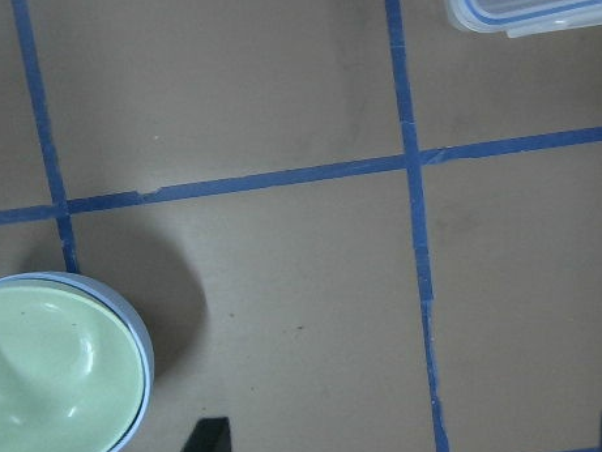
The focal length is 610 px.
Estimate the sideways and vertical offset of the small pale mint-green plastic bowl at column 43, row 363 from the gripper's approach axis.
left by 9.4 in and down by 3.1 in

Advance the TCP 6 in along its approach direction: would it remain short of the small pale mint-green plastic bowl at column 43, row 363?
yes

